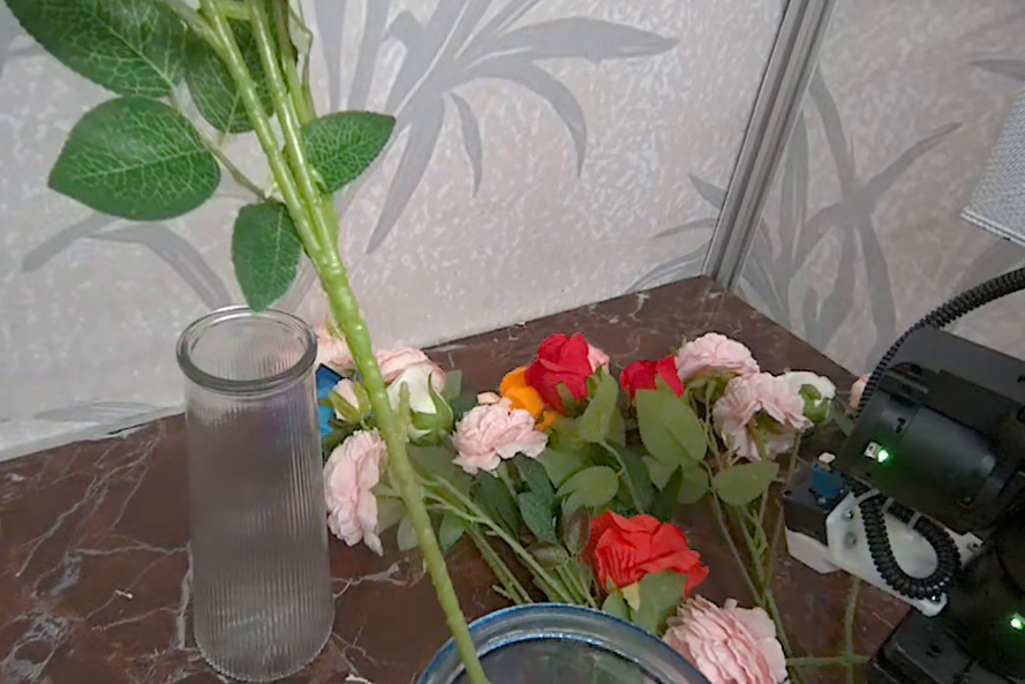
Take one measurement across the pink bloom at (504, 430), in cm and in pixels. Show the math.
Actual size ≈ 6.5 cm
Opposite edges: (455, 448), (536, 420)
Size in pixels = √((536 - 455)² + (448 - 420)²) = 86 px
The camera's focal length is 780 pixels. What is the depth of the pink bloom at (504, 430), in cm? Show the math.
Distance = focal length · actual size / size in pixels = 780 · 6.5 / 86 = 59.0 cm
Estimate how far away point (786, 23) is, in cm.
81.0
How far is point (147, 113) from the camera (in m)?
0.193
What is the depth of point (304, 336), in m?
0.392
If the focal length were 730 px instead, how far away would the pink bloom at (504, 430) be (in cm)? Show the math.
Distance = focal length · actual size / size in pixels = 730 · 6.5 / 86 = 55.2 cm
